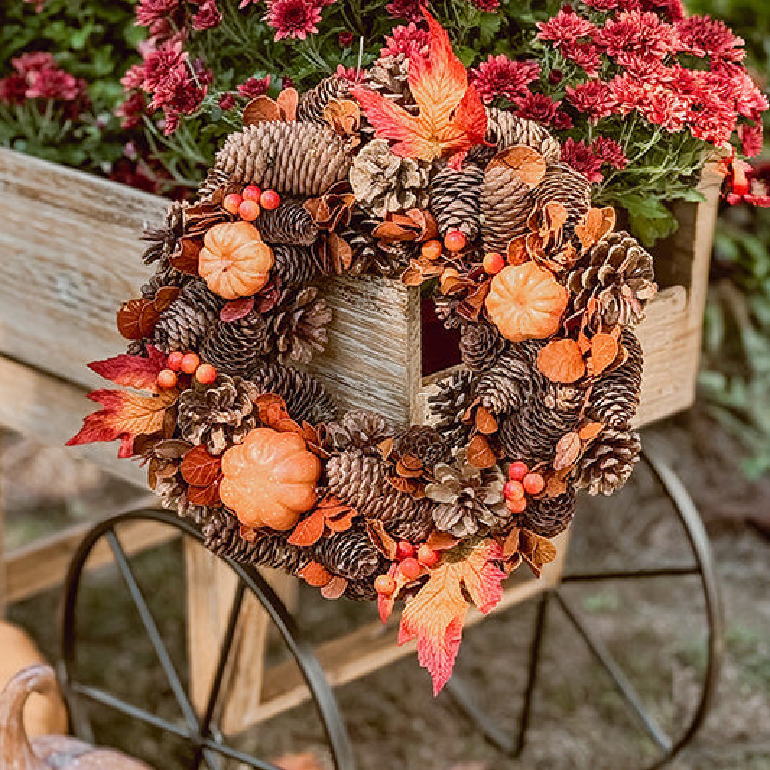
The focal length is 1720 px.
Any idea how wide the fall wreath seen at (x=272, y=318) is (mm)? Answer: That'd be about 322 mm.
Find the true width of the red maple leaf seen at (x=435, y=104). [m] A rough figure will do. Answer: Close to 0.08 m.
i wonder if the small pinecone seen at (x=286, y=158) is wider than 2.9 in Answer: Nope.
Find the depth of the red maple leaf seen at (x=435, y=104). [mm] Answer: The red maple leaf seen at (x=435, y=104) sits about 929 mm away.
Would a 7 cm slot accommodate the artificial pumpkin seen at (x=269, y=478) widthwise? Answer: Yep.
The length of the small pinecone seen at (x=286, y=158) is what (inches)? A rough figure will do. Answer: About 3 in, I think.
